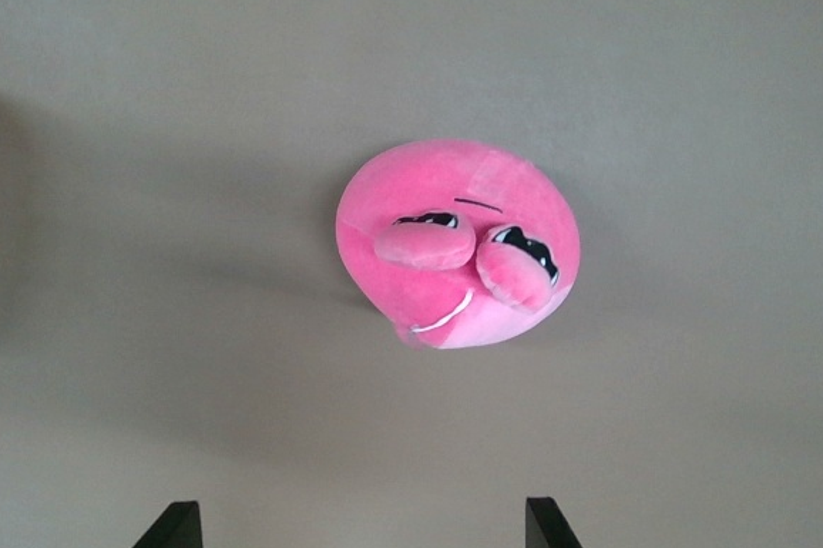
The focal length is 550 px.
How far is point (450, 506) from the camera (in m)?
0.582
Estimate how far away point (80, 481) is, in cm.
60.2
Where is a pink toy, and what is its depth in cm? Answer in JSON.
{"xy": [459, 241], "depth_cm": 31.9}
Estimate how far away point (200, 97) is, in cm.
48.0
